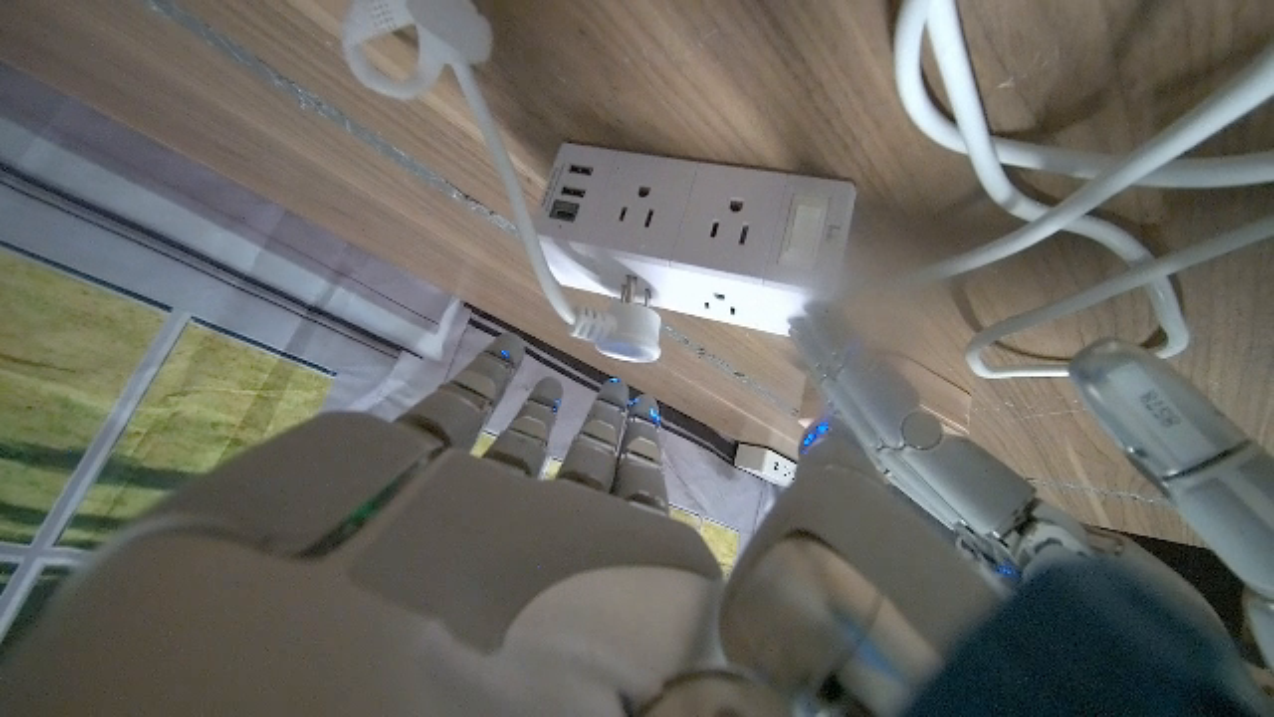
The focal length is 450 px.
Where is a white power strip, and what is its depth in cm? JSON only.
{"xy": [727, 236], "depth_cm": 19.5}
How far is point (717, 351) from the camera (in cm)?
43.4
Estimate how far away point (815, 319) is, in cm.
19.4
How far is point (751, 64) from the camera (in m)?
0.158
